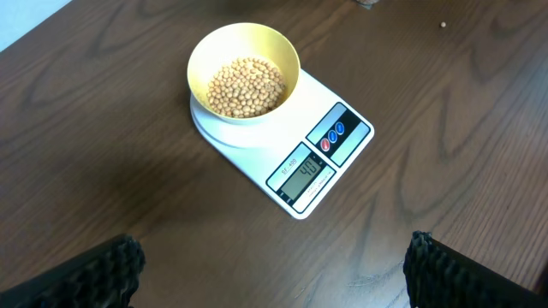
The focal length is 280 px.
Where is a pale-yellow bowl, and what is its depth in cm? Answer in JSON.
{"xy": [241, 39], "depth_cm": 32.5}
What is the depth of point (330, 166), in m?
0.330
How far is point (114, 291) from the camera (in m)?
0.081
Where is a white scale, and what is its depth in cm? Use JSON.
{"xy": [294, 152], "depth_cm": 32.9}
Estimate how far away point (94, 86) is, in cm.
37.9
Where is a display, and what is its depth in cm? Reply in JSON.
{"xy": [301, 178], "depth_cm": 32.3}
